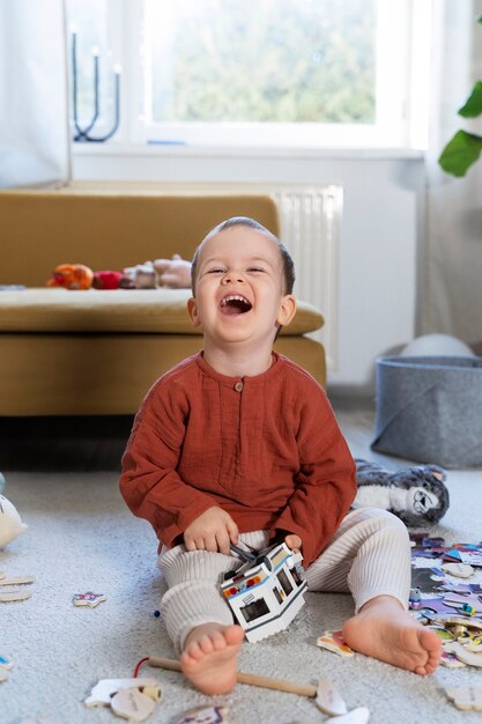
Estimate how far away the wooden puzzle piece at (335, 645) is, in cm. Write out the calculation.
Edges: (317, 639), (354, 653)
Physical size ≈ 4.6 cm
Size in pixels = √((354 − 317)² + (653 − 639)²) = 40 px
Focal length ≈ 1400 px
Distance from the camera = focal length × physical size / size in pixels = 1400 × 4.6 / 40 = 161.0 cm
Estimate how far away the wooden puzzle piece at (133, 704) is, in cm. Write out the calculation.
Edges: (110, 704), (156, 704)
Physical size ≈ 4.9 cm
Size in pixels = 156 − 110 = 46 px
Distance from the camera = focal length × physical size / size in pixels = 1400 × 4.9 / 46 = 149.1 cm
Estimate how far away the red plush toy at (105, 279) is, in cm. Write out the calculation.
Edges: (92, 280), (122, 280)
Physical size ≈ 6.0 cm
Size in pixels = 122 − 92 = 30 px
Distance from the camera = focal length × physical size / size in pixels = 1400 × 6.0 / 30 = 280.0 cm
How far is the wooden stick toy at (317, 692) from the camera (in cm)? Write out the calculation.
Edges: (147, 657), (347, 711)
Physical size ≈ 22.5 cm
Size in pixels = √((347 − 147)² + (711 − 657)²) = 207 px
Distance from the camera = focal length × physical size / size in pixels = 1400 × 22.5 / 207 = 152.2 cm
